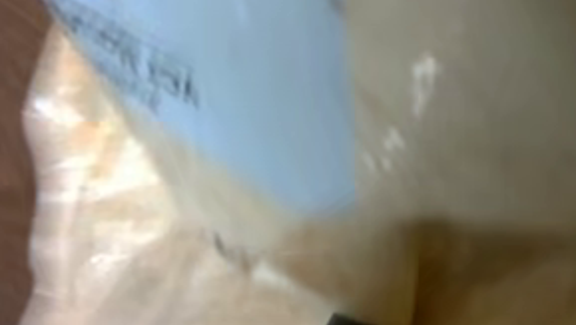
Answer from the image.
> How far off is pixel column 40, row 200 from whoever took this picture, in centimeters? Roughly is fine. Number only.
20
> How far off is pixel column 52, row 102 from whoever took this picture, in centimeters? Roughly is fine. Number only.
17
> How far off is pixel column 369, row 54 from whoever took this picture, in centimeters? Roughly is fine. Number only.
11
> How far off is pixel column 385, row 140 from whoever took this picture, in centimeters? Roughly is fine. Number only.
11
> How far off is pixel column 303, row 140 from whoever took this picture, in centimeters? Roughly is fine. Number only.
13
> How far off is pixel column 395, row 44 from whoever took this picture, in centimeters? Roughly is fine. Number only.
11
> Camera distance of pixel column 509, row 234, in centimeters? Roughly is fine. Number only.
11
